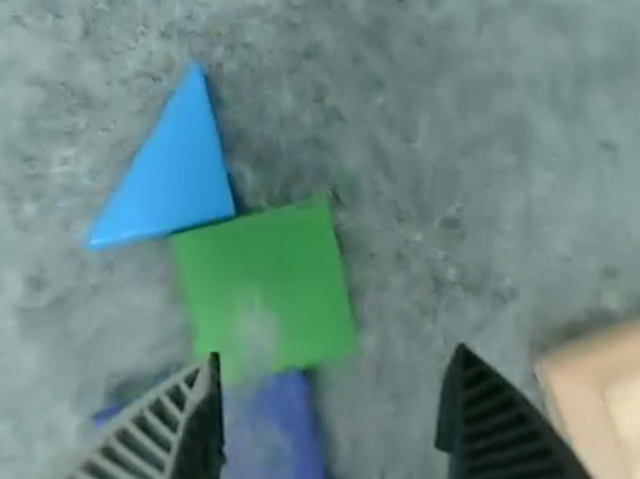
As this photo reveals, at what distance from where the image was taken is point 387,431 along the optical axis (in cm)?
16.9

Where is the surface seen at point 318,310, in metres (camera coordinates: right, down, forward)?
(0.000, 0.016, 0.159)

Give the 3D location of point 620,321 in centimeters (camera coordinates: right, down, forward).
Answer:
(7.2, 2.0, 17.4)

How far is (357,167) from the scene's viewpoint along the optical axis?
16.7 centimetres

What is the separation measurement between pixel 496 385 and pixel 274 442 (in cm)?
6.7

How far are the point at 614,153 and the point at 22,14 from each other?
0.458ft

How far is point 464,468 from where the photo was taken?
3.76 inches

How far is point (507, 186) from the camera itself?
17.1 cm

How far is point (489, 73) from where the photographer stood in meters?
0.170

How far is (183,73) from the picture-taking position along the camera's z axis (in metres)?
0.164

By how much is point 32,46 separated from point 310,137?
66mm

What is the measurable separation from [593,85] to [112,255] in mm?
119

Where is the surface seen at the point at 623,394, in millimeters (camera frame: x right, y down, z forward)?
(72, 37, 170)

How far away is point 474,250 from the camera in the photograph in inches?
6.70

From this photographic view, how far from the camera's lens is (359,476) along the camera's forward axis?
0.168 m

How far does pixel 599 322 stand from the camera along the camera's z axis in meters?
0.173

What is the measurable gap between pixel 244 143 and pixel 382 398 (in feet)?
0.225

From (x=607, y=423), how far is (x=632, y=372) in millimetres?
13
